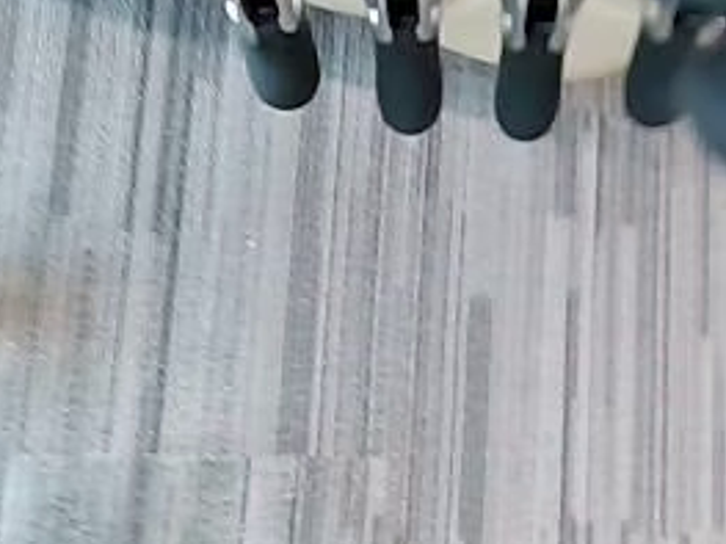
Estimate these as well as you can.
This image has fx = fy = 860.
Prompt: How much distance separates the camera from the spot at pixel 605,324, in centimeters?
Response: 89.3 centimeters

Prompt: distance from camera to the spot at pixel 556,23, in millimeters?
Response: 144 millimeters

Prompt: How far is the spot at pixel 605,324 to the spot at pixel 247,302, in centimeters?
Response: 39.0 centimeters

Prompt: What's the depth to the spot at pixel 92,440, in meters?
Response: 0.668 meters

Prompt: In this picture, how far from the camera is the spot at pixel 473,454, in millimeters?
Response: 801 millimeters

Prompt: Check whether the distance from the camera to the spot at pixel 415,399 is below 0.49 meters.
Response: no

